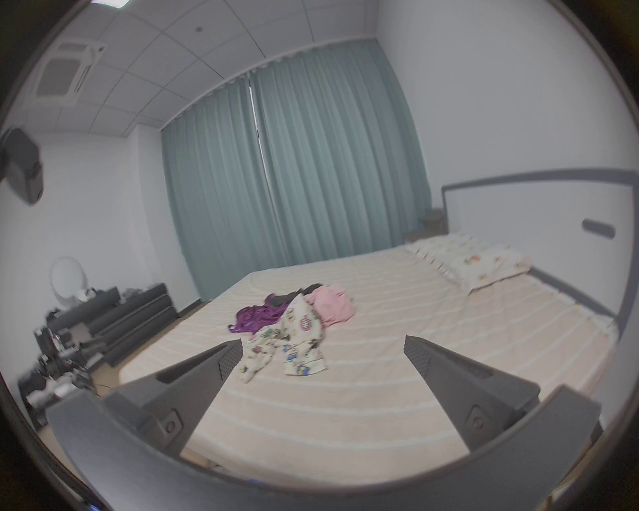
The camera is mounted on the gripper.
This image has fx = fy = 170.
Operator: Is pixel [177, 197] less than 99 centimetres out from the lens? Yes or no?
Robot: no
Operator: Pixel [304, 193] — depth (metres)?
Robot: about 1.716 metres
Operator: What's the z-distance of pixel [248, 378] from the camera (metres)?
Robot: about 0.428 metres
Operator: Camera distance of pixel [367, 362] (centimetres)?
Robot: about 41.2 centimetres
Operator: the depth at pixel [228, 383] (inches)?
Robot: about 16.2 inches
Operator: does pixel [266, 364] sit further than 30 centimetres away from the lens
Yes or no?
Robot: yes
